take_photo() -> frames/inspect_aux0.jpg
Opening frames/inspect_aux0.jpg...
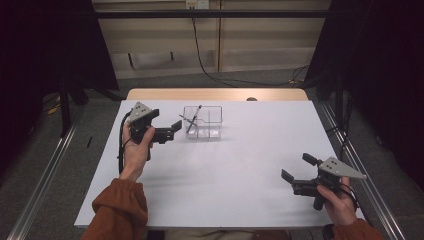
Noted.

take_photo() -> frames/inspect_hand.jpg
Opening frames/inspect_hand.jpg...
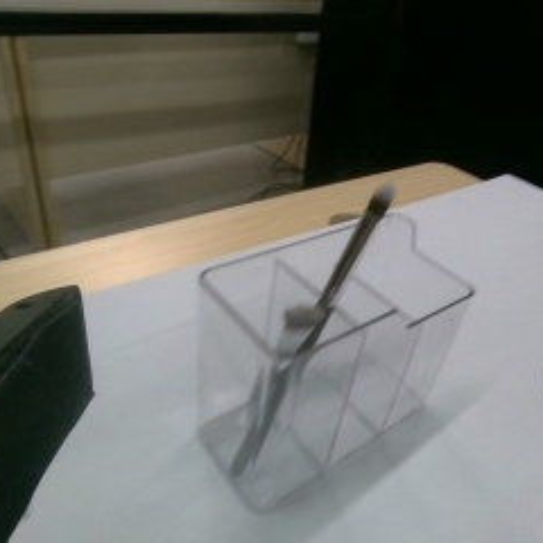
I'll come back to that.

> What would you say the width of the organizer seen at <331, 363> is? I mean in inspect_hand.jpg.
14.6cm
